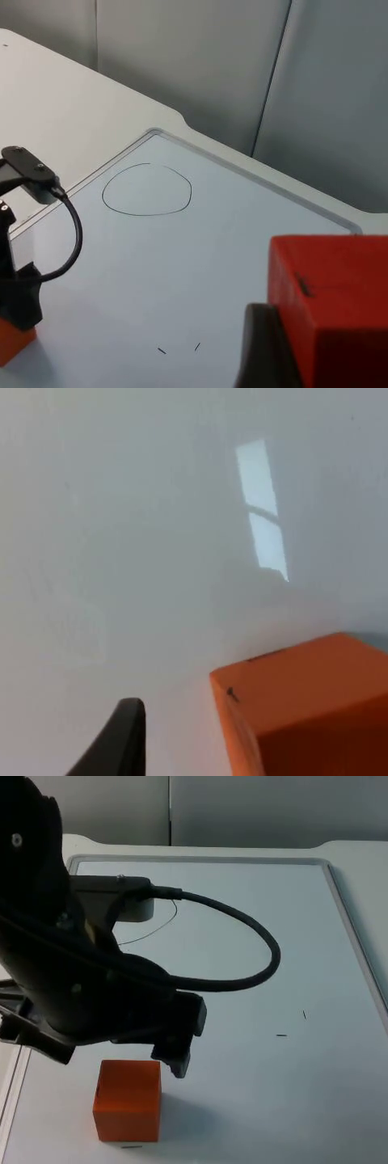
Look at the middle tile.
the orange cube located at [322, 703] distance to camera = 13 centimeters
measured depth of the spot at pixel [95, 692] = 17 centimeters
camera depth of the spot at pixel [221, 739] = 18 centimeters
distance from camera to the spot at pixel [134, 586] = 17 centimeters
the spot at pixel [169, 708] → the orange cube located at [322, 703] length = 6 centimeters
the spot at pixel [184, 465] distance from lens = 16 centimeters
